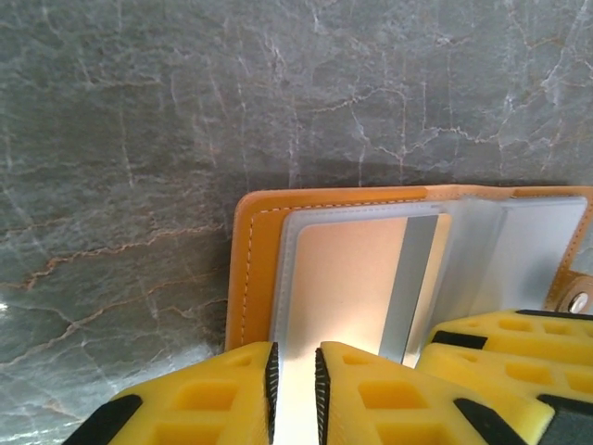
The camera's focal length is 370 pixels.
What's farther from the viewpoint: the small metal snap @ (580, 302) or pixel (179, 197)?
(A) pixel (179, 197)
(B) the small metal snap @ (580, 302)
B
What's farther from the viewpoint: pixel (151, 385) or pixel (375, 200)?
(A) pixel (151, 385)
(B) pixel (375, 200)
B
What's farther from the viewpoint: the tan card @ (342, 278) or pixel (566, 57)?
(A) the tan card @ (342, 278)
(B) pixel (566, 57)
B
Say the depth of pixel (310, 158).
(A) 17.8 centimetres
(B) 9.2 centimetres
(C) 34.6 centimetres
(D) 67.1 centimetres
B
What is the Euclidean distance between the tan card @ (342, 278) and the small metal snap @ (580, 302)?
(A) 30.2 centimetres
(B) 11.3 centimetres
(C) 18.4 centimetres
B
Estimate the distance between the camera and pixel (74, 387).
(A) 8.6 centimetres
(B) 5.3 centimetres
A
At what distance from the camera does pixel (551, 387) appear?
(A) 8.9 centimetres
(B) 17.3 centimetres
A
